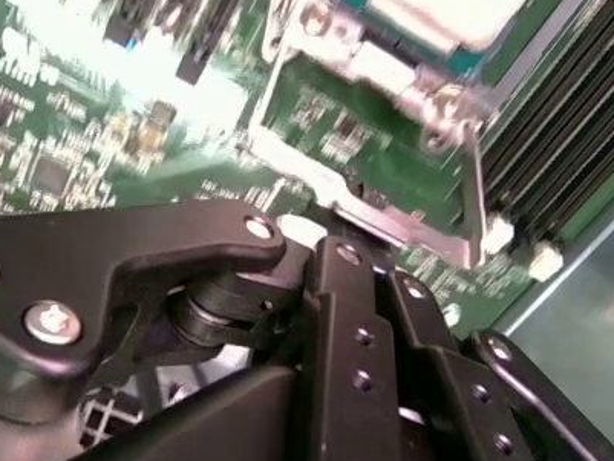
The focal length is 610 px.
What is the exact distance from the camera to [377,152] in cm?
19.4

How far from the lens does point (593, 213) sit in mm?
202

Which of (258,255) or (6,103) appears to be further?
(6,103)

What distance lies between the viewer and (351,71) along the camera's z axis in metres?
0.178

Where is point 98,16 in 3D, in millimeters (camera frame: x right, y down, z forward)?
(-54, -55, 158)

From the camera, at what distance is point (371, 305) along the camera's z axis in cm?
10.7

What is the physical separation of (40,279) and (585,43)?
0.534ft

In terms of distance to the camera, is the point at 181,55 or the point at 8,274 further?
the point at 181,55

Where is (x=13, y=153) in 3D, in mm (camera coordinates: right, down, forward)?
(-95, -25, 194)

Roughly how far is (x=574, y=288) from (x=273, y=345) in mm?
128

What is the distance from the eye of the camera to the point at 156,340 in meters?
0.104

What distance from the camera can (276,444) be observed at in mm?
74

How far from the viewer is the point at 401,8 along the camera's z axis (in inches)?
6.53

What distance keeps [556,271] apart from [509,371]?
0.113 meters

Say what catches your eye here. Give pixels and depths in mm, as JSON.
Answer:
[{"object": "silvery cpu cover", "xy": [320, 29], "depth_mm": 171}, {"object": "thin metal lever", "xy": [473, 192], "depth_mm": 191}]

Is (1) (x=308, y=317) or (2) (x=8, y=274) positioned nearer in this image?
(2) (x=8, y=274)

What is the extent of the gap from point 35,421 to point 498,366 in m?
0.079

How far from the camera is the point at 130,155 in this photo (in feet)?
0.638
